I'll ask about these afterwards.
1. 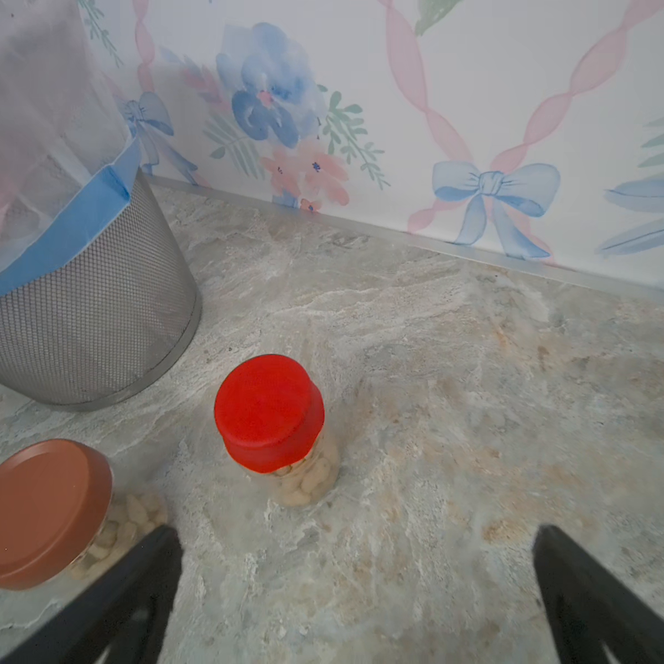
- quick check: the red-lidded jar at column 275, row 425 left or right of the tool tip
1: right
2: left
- 2
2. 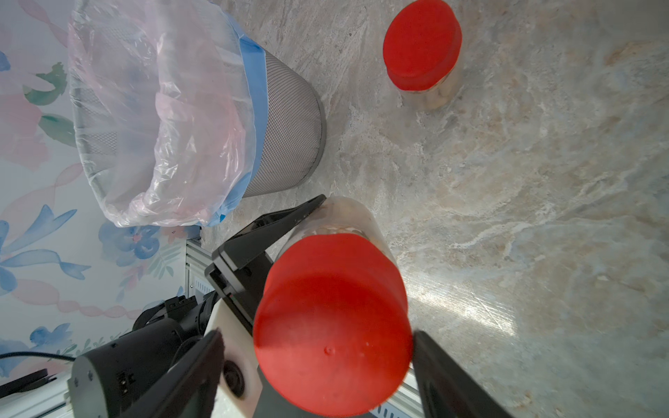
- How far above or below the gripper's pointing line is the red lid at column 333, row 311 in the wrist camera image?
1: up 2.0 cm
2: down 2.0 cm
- 1
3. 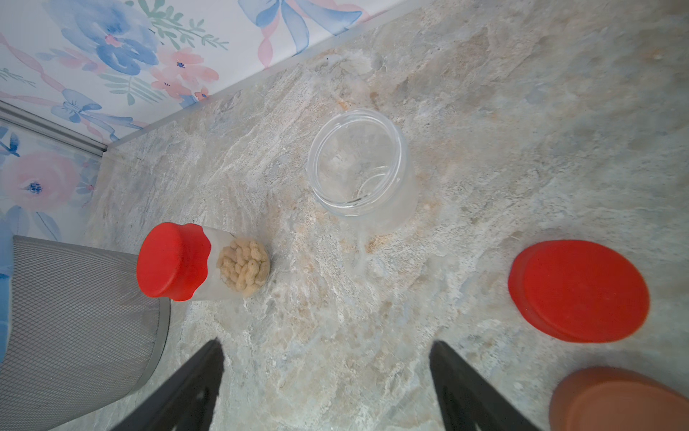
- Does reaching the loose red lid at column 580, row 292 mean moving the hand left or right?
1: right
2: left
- 1
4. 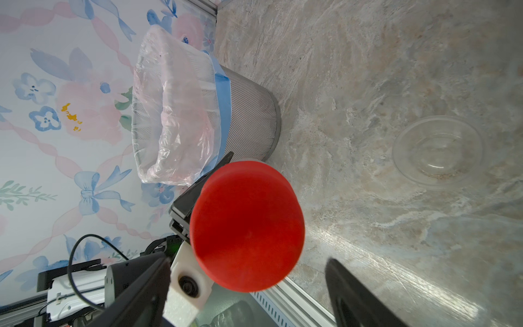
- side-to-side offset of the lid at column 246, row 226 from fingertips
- Left 0.3 cm.
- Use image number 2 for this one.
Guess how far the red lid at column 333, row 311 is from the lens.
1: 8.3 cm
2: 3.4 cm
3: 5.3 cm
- 1
